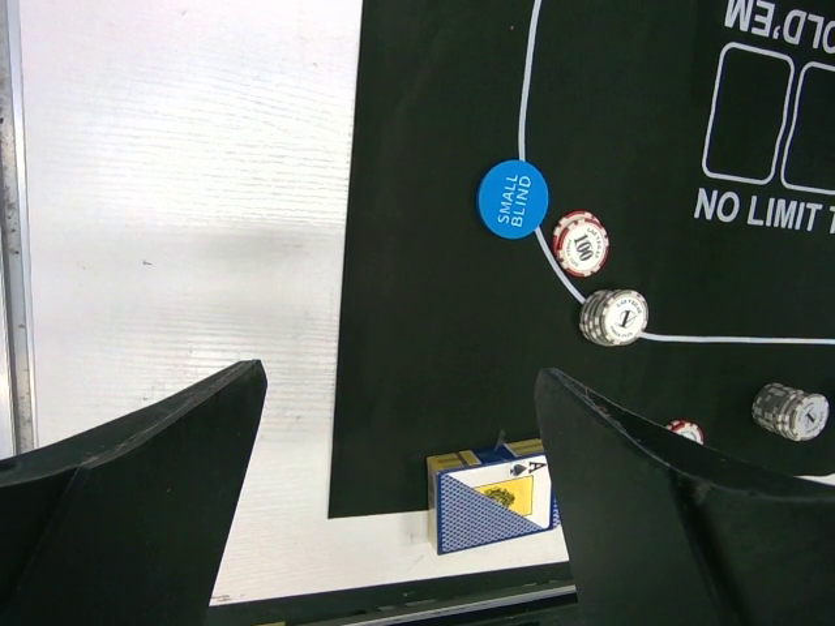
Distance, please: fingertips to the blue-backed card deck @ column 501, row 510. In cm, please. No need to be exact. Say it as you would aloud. twenty-five centimetres
